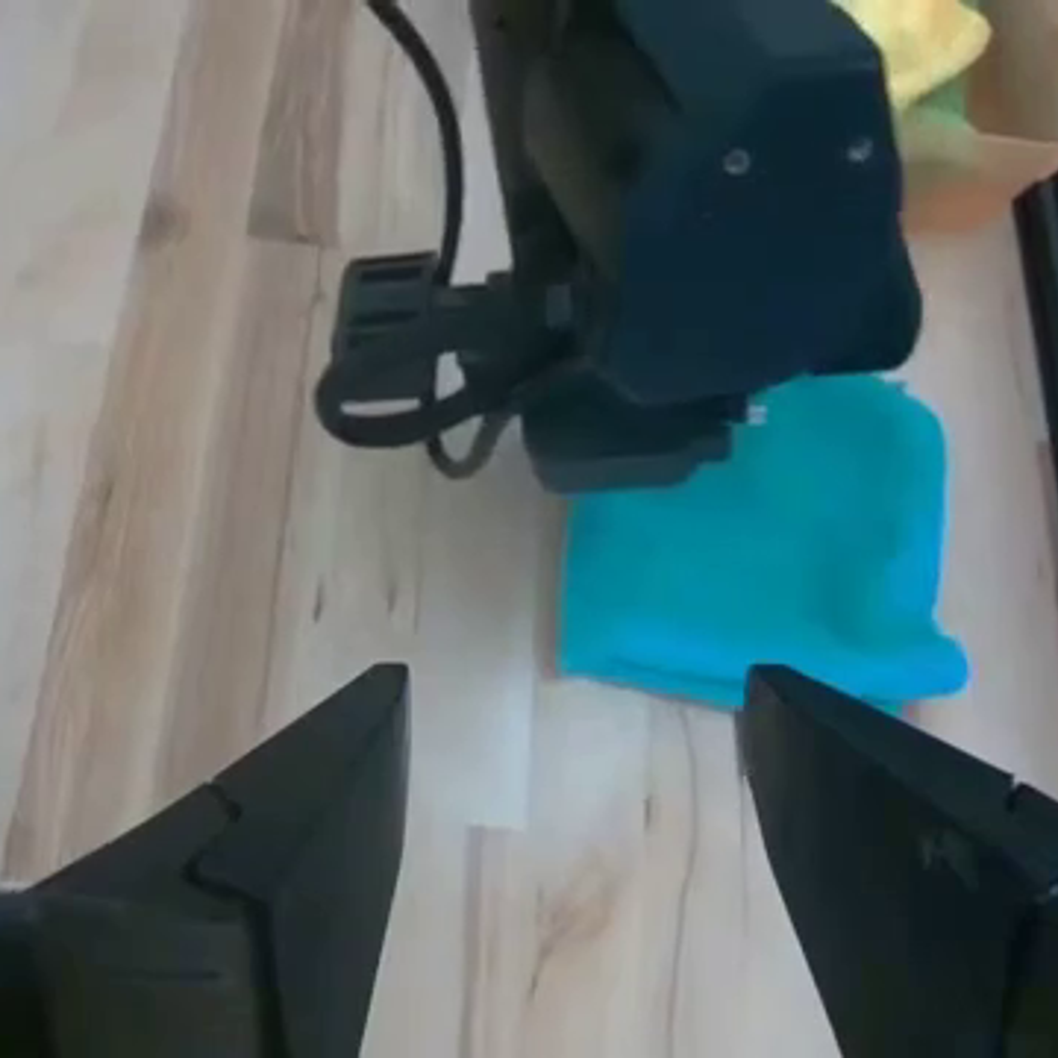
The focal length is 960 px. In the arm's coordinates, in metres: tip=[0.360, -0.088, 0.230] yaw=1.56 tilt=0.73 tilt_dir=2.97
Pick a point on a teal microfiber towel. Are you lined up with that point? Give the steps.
Teal microfiber towel: pixel (762, 562)
Spot straight below the gripper: (425, 828)
Error right in the picture ≈ 0.128 m
Error up in the picture ≈ 0.099 m
Picture right, in the arm's axes = (cos(yaw), sin(yaw)) = (cos(1.56), sin(1.56)) = (0.011, 1.000)
Picture up, in the arm's axes = (-sin(yaw), cos(yaw)) = (-1.000, 0.011)
Move = error right · picture right + error up · picture up = 0.128 · (0.011, 1.000) + 0.099 · (-1.000, 0.011) = (-0.098, 0.129) m
Goal = tip + move = (0.360, -0.088) + (-0.098, 0.129) = (0.262, 0.041) m
Distance to move = √((-0.098)² + 0.129²) = 0.162 m
Lined up (within 0.02 m)? 0.162 ≥ 0.02, so no
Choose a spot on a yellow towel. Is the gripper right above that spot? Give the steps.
Yellow towel: pixel (918, 63)
Spot straight below the gripper: (425, 828)
Error right in the picture ≈ 0.195 m
Error up in the picture ≈ 0.303 m
Picture right, in the arm's axes = (cos(yaw), sin(yaw)) = (cos(1.56), sin(1.56)) = (0.011, 1.000)
Picture up, in the arm's axes = (-sin(yaw), cos(yaw)) = (-1.000, 0.011)
Move = error right · picture right + error up · picture up = 0.195 · (0.011, 1.000) + 0.303 · (-1.000, 0.011) = (-0.301, 0.198) m
Goal = tip + move = (0.360, -0.088) + (-0.301, 0.198) = (0.059, 0.110) m
Distance to move = √((-0.301)² + 0.198²) = 0.360 m
Lined up (within 0.02 m)? 0.360 ≥ 0.02, so no
